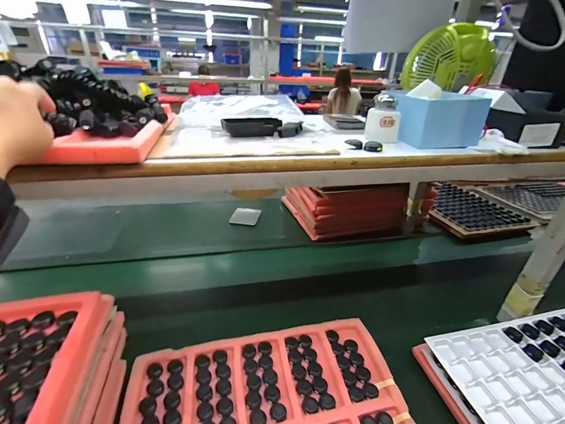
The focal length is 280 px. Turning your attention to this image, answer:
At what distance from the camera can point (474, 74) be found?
70.5 centimetres

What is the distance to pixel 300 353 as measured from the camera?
0.611m

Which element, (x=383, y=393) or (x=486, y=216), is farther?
(x=486, y=216)

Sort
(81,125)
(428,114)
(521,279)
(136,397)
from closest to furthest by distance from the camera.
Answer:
(81,125) < (428,114) < (136,397) < (521,279)

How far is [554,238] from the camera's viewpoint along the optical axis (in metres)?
0.571

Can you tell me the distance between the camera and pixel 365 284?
37.10 inches

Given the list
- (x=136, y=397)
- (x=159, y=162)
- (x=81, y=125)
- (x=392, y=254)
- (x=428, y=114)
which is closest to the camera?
(x=159, y=162)

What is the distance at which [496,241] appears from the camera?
1.028 metres

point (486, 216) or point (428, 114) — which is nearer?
point (428, 114)

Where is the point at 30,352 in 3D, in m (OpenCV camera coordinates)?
(-0.359, 0.200, 0.404)

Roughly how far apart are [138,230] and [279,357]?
36.49 inches

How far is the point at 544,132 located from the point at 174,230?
1224mm

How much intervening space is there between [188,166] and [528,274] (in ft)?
2.503

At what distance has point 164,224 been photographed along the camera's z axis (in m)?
1.293

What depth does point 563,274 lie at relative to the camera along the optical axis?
0.975 meters

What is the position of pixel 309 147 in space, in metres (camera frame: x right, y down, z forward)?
(0.042, -0.102, 0.449)

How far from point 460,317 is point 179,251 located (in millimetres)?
989

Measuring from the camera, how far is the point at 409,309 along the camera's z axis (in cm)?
84.8

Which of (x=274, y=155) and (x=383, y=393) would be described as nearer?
(x=274, y=155)

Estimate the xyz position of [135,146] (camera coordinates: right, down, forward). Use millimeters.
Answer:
(-189, -85, 364)

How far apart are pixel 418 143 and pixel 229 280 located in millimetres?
723

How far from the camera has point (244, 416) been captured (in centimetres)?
50.3

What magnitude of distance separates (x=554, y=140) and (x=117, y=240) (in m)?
1.405
